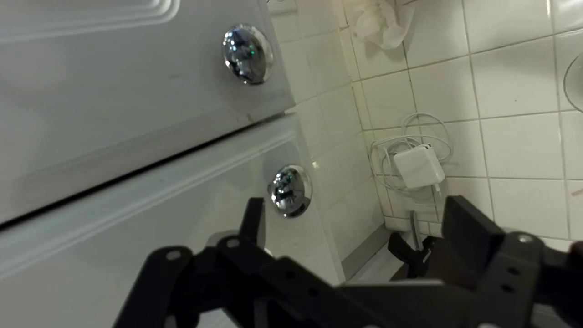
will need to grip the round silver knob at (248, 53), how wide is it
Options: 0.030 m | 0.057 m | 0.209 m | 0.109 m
0.030 m
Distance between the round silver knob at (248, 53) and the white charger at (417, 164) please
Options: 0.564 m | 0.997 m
0.564 m
